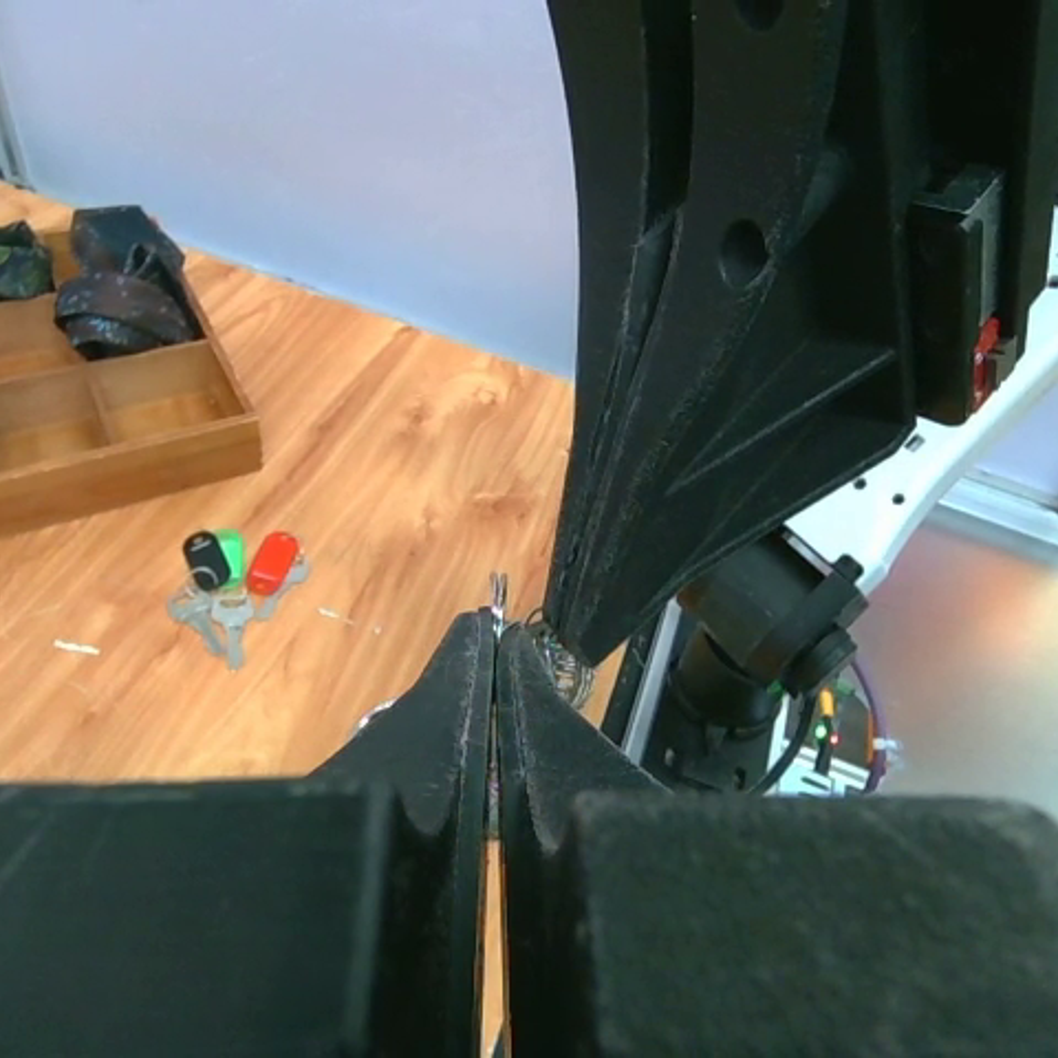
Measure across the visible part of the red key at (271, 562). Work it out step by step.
True span: about 4.5 cm
Edge pixels: (254, 594), (288, 534)
Apparent span = sqrt((288 - 254)^2 + (594 - 534)^2) = 69 px
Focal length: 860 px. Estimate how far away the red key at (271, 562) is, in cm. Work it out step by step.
Distance = focal length * true span / apparent span = 860 * 4.5 / 69 = 56.1 cm
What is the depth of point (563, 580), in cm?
16.6
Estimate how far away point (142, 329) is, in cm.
57.5
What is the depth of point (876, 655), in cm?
57.3
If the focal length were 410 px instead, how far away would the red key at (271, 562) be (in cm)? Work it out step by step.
Distance = focal length * true span / apparent span = 410 * 4.5 / 69 = 26.7 cm
